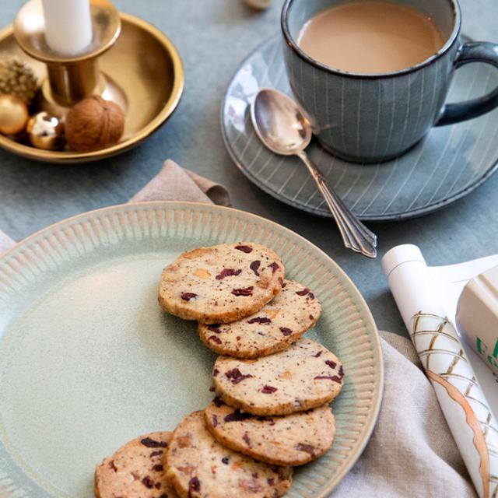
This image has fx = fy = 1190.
- the walnut seen at (x=94, y=124) depth (cm): 67.4
- Euclidean distance the shortbread cookie seen at (x=279, y=380) to the walnut seen at (x=94, y=124) (cm): 20.4
- more distant: the silver teaspoon seen at (x=294, y=141) or the shortbread cookie seen at (x=279, y=380): silver teaspoon
- the gold bauble ornament seen at (x=45, y=131) camera distance (cm): 68.8
- the point at (x=296, y=201) depth from viewpoint (cm): 65.2
- the point at (x=29, y=17) camera distance (cm): 70.3
- the point at (x=247, y=242) camera range (cm): 61.9
